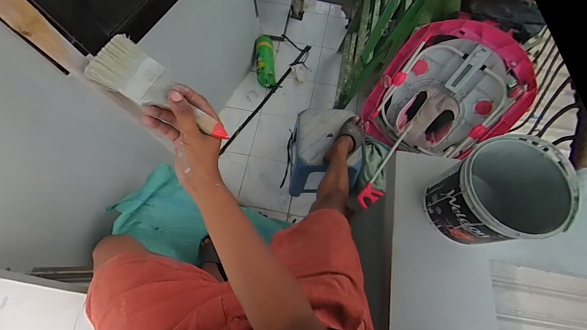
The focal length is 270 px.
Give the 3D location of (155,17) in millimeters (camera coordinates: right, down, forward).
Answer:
(-414, -443, 824)

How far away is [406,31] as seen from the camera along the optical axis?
42.81 inches

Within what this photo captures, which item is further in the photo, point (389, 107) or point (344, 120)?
point (389, 107)

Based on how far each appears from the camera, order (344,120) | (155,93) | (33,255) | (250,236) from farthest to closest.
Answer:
1. (344,120)
2. (33,255)
3. (250,236)
4. (155,93)

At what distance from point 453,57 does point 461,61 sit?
0.04m

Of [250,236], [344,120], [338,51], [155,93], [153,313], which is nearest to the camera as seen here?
[155,93]

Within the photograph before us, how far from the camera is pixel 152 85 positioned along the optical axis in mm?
343

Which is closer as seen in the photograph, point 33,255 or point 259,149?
point 33,255

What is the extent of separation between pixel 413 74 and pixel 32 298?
1536mm

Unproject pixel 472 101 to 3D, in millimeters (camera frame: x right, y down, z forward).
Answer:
(830, -295, 1270)

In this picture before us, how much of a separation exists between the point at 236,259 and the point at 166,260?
29.8 centimetres

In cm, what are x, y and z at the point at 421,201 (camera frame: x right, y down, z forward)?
(29.8, 8.5, 64.0)

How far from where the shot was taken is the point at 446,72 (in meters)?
1.26

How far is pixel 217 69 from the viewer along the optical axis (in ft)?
5.34

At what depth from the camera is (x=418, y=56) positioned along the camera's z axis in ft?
4.24

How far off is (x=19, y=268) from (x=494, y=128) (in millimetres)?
1751

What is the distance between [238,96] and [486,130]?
4.400ft

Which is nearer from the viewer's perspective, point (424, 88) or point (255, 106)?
point (424, 88)

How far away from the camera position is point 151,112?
0.36 meters

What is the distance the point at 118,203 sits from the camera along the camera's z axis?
40.97 inches

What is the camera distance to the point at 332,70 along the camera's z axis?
1840 mm

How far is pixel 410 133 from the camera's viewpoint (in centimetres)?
135.3

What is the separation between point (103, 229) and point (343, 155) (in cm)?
92.7
